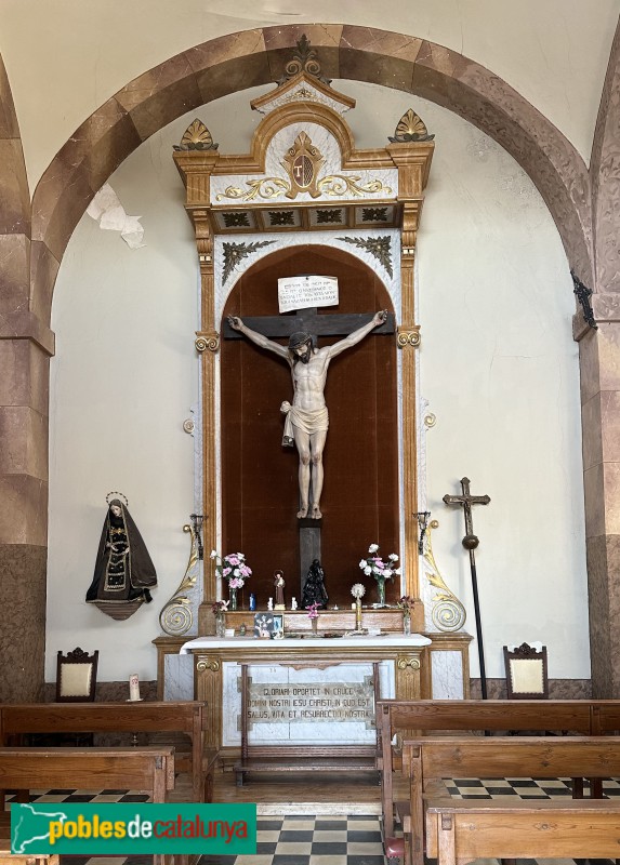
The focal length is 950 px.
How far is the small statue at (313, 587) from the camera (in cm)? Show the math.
Endpoints: (316, 558), (315, 608)
Physical size ≈ 38.6 cm
Size in the image = √((316 - 315)² + (608 - 558)²) = 50 px
Depth = focal length × physical size / size in the image = 950 × 38.6 / 50 = 733.4 cm
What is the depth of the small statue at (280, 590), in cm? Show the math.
Endpoints: (279, 570), (279, 610)
Physical size ≈ 31.2 cm
Size in the image = 610 - 570 = 40 px
Depth = focal length × physical size / size in the image = 950 × 31.2 / 40 = 741.0 cm
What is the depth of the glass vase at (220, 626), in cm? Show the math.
Endpoints: (220, 613), (220, 637)
Physical size ≈ 18.5 cm
Size in the image = 637 - 613 = 24 px
Depth = focal length × physical size / size in the image = 950 × 18.5 / 24 = 732.3 cm
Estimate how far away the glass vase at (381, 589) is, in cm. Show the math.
Endpoints: (381, 576), (380, 606)
Physical size ≈ 23.9 cm
Size in the image = √((381 - 380)² + (606 - 576)²) = 30 px
Depth = focal length × physical size / size in the image = 950 × 23.9 / 30 = 756.8 cm
